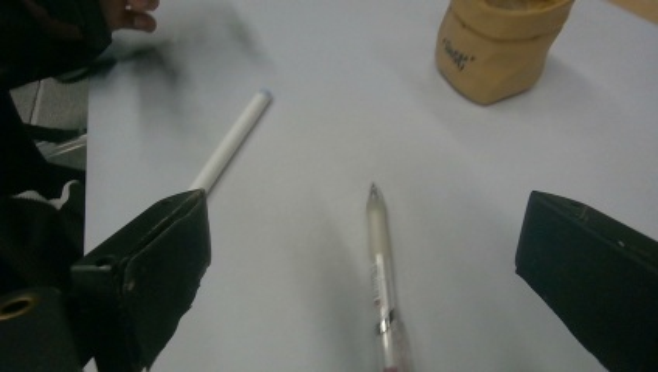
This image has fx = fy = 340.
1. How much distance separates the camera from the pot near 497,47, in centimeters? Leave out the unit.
22.4
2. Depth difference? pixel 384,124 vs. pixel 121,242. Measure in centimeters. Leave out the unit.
20.4
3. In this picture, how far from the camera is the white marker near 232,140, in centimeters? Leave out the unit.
26.2
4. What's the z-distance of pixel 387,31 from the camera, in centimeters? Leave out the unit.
33.8
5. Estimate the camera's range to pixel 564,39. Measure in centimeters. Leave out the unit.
30.1
